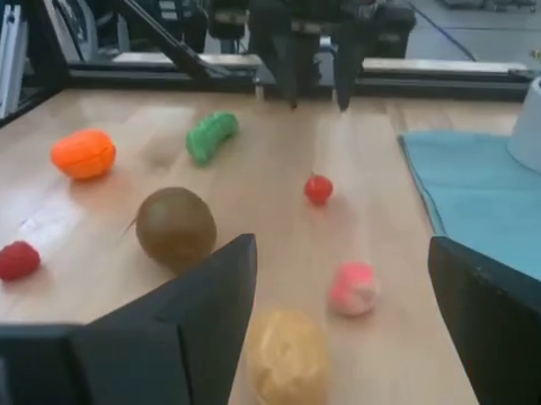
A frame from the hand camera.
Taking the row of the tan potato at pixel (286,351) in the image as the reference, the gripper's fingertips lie above it.
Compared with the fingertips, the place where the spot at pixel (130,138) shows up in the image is higher.
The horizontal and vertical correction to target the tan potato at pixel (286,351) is 2.1 centimeters left and 7.5 centimeters down.
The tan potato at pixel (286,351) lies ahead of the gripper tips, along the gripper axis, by 4.3 centimeters.
